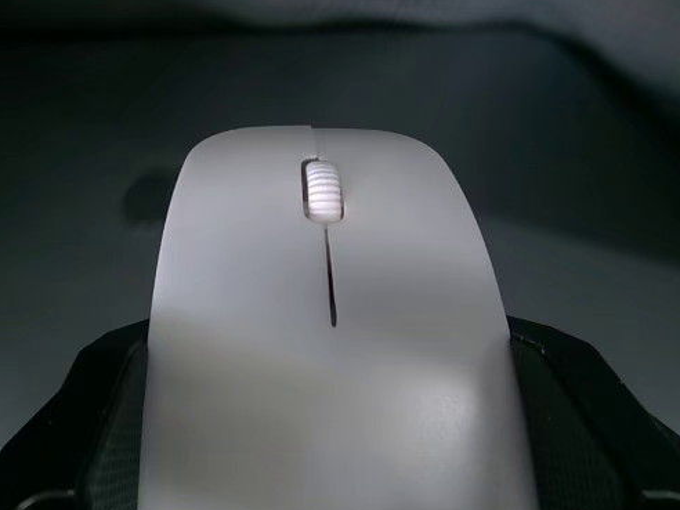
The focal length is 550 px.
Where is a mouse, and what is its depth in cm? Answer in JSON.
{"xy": [336, 465], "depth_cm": 7.3}
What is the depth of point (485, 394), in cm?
7.8
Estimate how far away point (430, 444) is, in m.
0.07
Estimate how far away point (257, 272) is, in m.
0.09
